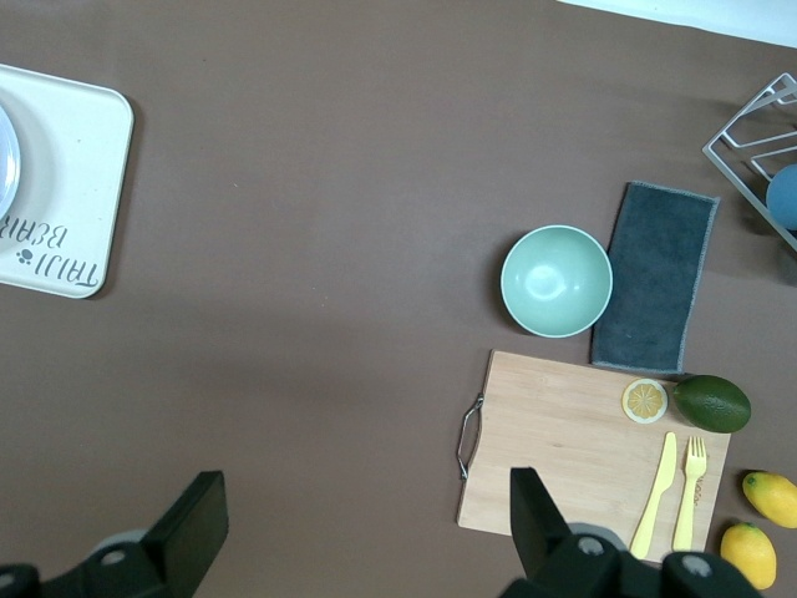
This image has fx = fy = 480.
For horizontal centring in the image, the wooden board at (567,449) has to move to the left.
The move from the green bowl at (557,279) to the wooden board at (567,449) in camera left/right, up/down and forward/back is 1.8 cm to the right, 21.9 cm down and 1.5 cm forward.
